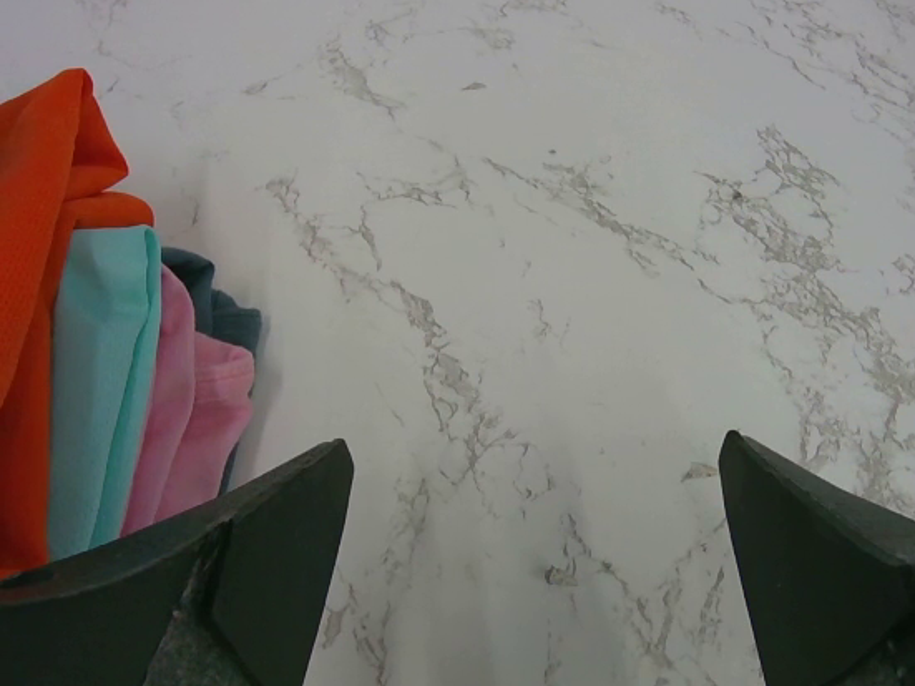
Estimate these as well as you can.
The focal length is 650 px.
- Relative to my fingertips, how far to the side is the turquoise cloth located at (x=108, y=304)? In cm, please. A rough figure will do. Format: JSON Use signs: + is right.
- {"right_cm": -12}
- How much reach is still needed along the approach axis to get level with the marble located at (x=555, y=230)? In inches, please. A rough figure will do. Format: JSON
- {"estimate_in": 6}
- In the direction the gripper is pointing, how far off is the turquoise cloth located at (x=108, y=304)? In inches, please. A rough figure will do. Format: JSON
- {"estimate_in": 2}
